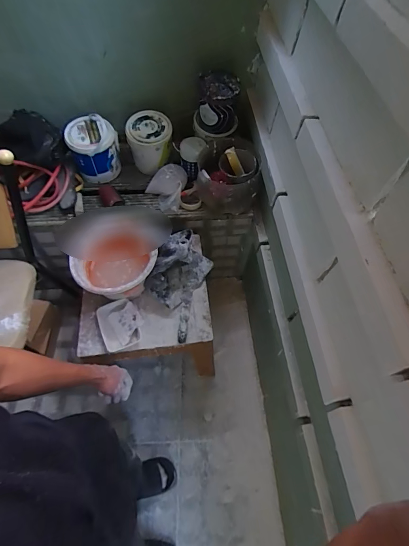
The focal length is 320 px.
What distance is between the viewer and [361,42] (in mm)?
535

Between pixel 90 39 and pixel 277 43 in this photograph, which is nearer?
pixel 277 43

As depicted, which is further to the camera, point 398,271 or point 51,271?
point 51,271

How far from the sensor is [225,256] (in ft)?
5.012

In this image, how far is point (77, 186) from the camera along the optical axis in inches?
48.39

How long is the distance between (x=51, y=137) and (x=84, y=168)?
5.98 inches

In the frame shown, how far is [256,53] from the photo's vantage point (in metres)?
1.060

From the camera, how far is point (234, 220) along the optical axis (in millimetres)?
1273

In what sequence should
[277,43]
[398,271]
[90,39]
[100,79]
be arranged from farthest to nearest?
[100,79] > [90,39] > [277,43] > [398,271]

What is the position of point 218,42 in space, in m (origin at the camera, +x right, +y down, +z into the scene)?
(0.052, -0.817, 1.066)

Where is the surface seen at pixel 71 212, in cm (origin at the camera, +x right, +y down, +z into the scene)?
(-49.1, -23.1, 121.3)

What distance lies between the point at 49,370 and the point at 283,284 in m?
0.809

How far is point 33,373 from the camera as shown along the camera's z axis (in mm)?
507

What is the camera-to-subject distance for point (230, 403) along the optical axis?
142.8cm

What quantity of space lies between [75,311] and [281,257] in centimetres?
105.4

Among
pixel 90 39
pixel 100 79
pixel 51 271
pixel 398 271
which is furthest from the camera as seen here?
pixel 51 271

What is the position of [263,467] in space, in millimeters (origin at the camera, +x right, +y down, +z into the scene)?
(236, 751, 1347)

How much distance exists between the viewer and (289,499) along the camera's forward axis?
1.258 metres

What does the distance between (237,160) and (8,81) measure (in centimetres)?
95.2

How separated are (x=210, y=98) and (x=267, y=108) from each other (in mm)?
212

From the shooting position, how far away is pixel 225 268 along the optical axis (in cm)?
161.4

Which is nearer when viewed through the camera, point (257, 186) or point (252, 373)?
point (257, 186)

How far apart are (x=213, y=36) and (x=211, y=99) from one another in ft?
0.916
